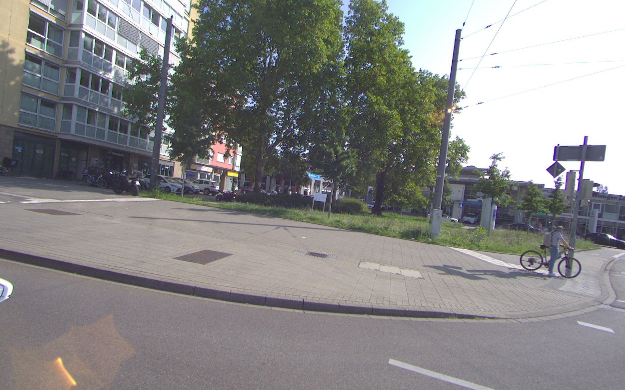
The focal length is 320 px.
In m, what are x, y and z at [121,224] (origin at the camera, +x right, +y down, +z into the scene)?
(-5.80, 0.61, 9.66)

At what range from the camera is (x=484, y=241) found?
15.8m

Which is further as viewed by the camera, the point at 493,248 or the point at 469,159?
the point at 469,159

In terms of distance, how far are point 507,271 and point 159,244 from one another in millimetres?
10050

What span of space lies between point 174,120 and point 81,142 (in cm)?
983

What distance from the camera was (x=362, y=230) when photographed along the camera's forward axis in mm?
14774

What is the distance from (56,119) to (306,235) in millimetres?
24674

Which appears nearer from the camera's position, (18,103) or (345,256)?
(345,256)

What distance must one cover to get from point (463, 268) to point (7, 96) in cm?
2894

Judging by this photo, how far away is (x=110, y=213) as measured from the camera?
11394mm

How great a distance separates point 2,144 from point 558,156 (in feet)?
103

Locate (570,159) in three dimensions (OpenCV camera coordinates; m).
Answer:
(8.73, -1.45, 10.94)

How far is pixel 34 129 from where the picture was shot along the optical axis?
2336 centimetres

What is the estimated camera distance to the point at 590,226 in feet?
164

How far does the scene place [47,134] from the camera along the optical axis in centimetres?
2415

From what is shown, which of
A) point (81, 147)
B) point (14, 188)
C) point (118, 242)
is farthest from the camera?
point (81, 147)

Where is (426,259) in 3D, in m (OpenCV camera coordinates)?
(3.62, 1.72, 10.28)

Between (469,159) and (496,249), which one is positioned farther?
(469,159)

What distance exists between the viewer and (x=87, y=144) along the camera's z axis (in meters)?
26.0

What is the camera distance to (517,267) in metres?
11.0

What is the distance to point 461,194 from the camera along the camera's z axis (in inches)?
2241

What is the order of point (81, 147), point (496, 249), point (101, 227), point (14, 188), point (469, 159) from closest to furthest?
point (101, 227), point (496, 249), point (14, 188), point (81, 147), point (469, 159)

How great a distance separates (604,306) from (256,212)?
1321 cm
